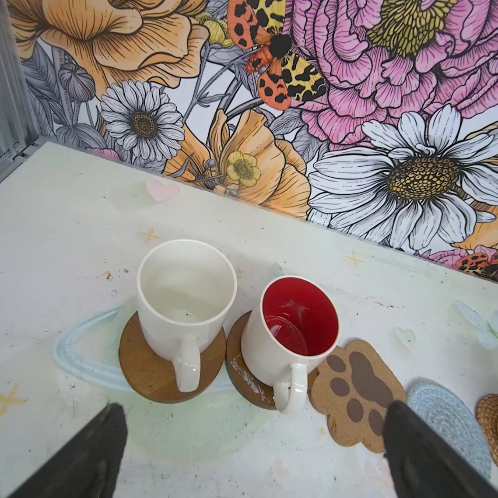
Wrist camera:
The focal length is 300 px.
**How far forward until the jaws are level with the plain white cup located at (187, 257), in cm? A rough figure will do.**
Around 19 cm forward.

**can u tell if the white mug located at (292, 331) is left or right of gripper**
Right, as far as I can tell.

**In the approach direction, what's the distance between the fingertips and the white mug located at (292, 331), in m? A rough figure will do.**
It's 0.22 m.

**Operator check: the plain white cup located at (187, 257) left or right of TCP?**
Left, that's it.

